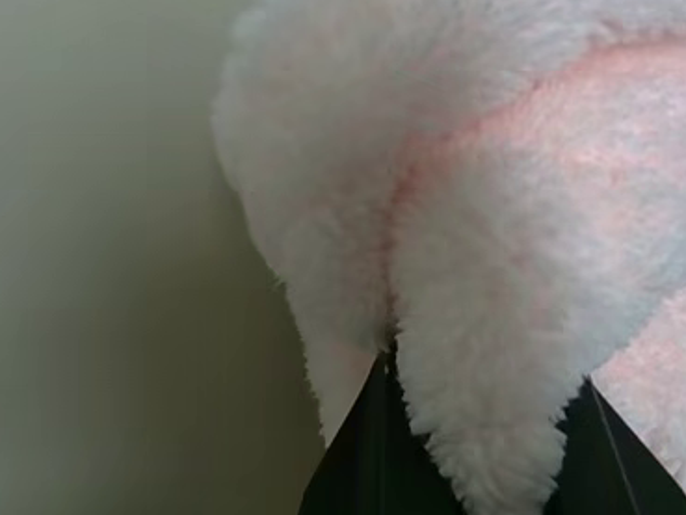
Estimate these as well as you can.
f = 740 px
Depth estimate for the surface at (402,343), please. Use centimetres. 6.7 cm
Which sits in front relative to the camera, the surface at (0,337) or the surface at (452,493)? the surface at (452,493)
Is it more than 3 cm from the camera to the surface at (569,508)? yep
What's the depth to the surface at (603,153), in centimetres? 7.3 cm
What's the depth to the surface at (551,324), in centimetres? 6.5 cm
What distance is the surface at (549,320) from the camera at, in centimetres? 6.5 cm
What is the Euclidean distance between the surface at (603,153) and the surface at (551,324), in centimetres? 2.0 cm
I'd like to know the distance between the surface at (452,493) and the surface at (549,320). Use centimetres. 1.7 cm
